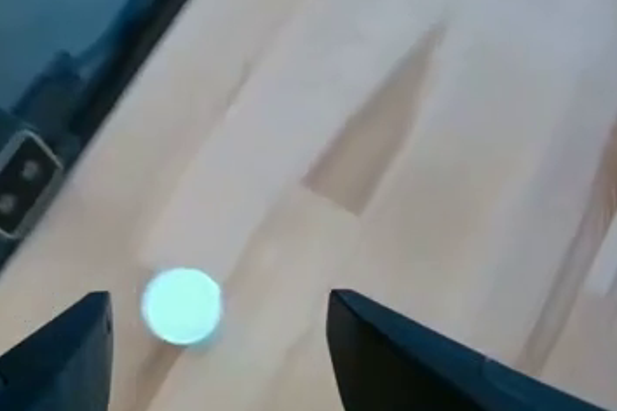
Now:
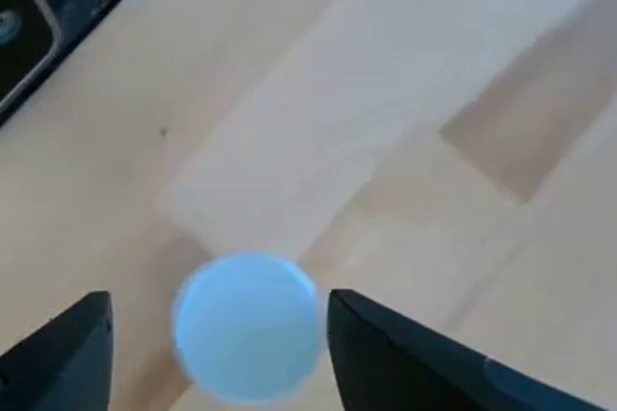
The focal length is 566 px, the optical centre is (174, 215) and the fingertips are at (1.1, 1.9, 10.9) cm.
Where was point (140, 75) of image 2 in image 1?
[113, 180]
